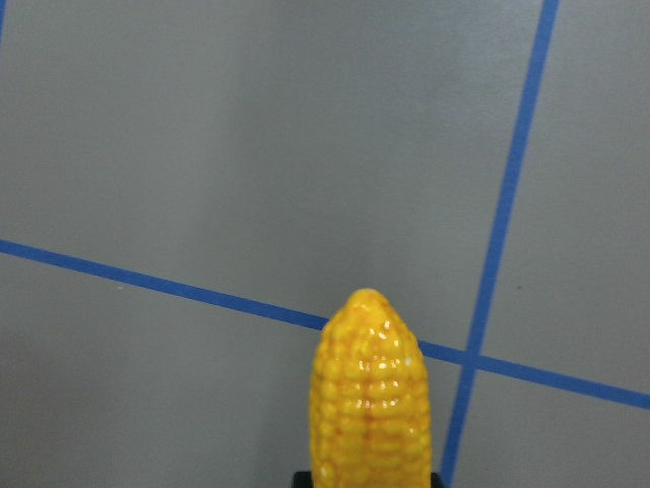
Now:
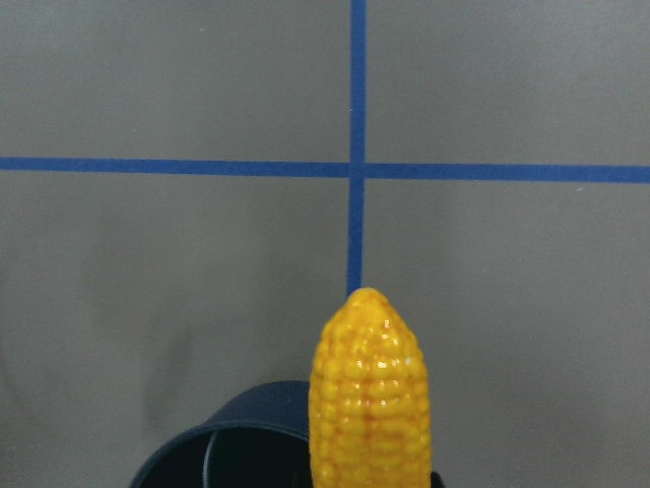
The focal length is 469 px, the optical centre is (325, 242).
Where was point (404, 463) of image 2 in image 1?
moved
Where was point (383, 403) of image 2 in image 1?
moved
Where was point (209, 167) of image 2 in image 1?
out of view
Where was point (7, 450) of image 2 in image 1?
out of view
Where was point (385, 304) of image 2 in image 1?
moved
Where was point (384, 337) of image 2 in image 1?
moved
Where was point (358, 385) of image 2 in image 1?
moved
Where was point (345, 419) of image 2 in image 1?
moved
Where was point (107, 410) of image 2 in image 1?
out of view
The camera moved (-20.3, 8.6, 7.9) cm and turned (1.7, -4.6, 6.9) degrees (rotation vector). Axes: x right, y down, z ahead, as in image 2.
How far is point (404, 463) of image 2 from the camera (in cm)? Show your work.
Same point in image 1: it moved, so can't triangulate
Depth by eye ≈ 12.3 cm
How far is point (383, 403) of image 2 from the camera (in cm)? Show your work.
Same point in image 1: it moved, so can't triangulate
Depth by eye ≈ 12.4 cm
